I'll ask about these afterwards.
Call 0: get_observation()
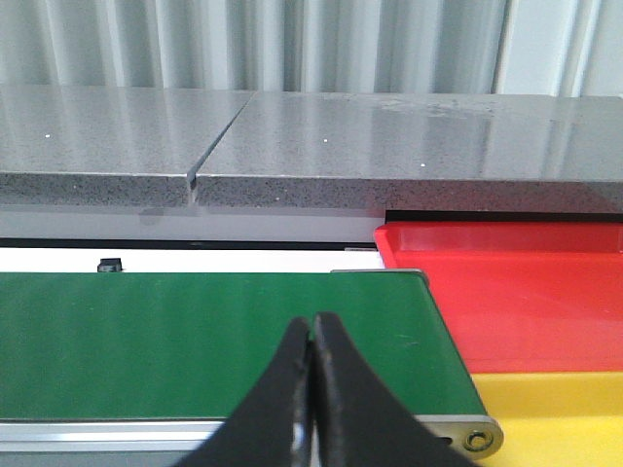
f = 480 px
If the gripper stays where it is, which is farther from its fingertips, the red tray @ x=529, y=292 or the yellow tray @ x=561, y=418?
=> red tray
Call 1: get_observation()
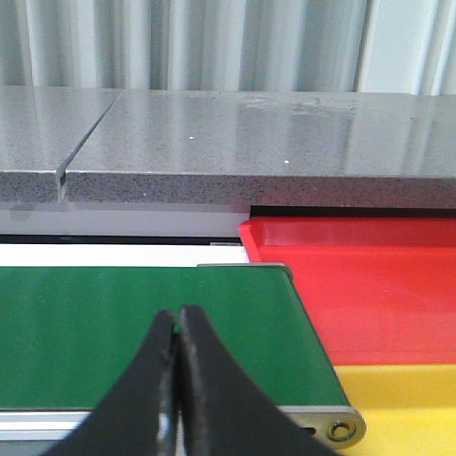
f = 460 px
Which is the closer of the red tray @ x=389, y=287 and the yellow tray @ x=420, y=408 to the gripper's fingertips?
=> yellow tray
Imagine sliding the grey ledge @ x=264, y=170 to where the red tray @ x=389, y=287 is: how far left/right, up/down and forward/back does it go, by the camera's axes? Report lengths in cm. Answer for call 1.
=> right: 11.9, down: 12.4 and back: 4.3
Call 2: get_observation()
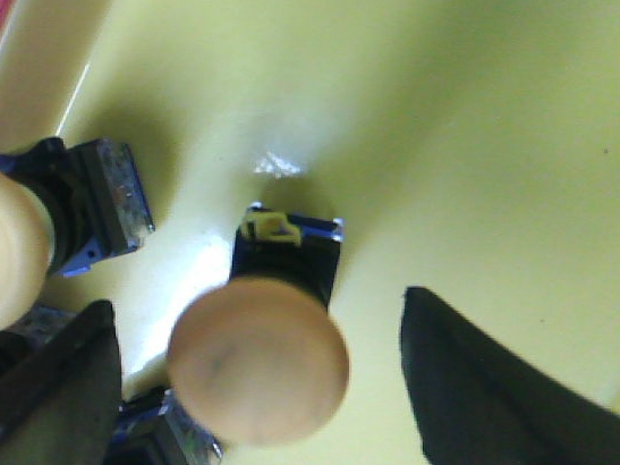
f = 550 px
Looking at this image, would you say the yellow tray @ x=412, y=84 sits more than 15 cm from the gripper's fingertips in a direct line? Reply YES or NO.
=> NO
